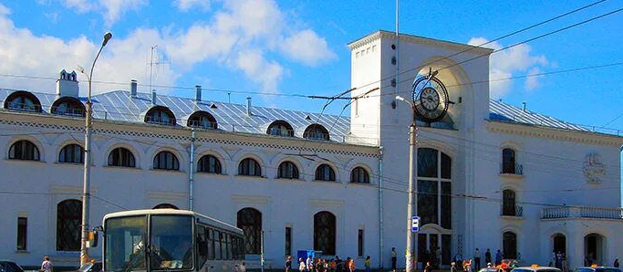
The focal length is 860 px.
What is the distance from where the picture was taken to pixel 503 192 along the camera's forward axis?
174ft

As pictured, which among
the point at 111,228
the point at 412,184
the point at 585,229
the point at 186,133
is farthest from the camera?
the point at 585,229

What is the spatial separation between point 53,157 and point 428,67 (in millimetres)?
23042

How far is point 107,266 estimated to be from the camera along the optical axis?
20173 mm

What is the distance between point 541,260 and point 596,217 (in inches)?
166

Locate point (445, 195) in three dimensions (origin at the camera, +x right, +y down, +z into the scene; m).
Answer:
(8.15, 3.63, 52.29)

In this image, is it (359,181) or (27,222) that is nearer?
(27,222)

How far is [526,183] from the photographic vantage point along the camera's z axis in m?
53.7

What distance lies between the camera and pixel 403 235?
161 feet

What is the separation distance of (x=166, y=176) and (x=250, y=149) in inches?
192

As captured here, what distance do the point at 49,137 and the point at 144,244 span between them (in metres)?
21.5

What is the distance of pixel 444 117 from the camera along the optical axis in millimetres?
53015

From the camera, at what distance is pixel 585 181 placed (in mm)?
56192

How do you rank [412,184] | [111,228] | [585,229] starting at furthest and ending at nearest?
1. [585,229]
2. [412,184]
3. [111,228]

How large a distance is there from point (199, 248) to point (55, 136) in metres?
21.7

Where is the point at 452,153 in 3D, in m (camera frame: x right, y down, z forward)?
(8.64, 1.09, 52.55)

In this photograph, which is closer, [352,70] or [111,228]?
[111,228]

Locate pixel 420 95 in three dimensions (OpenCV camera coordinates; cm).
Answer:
(656, -243, 5150)

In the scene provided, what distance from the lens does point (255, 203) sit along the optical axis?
148 ft

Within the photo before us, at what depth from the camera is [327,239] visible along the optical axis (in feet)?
155

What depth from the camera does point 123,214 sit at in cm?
2046

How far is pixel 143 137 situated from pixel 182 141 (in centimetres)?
201
